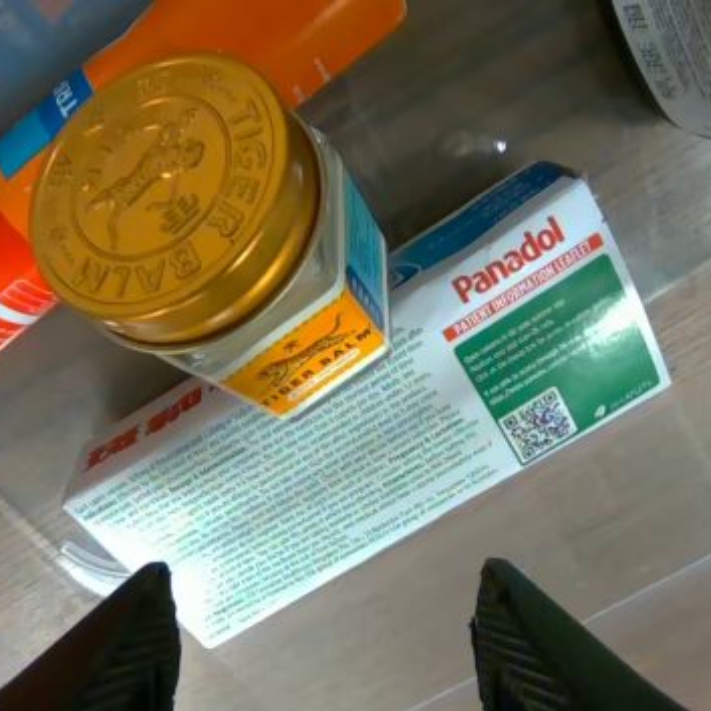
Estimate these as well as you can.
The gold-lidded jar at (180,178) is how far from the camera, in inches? approx. 3.4 inches
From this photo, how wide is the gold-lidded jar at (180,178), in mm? approx. 38 millimeters
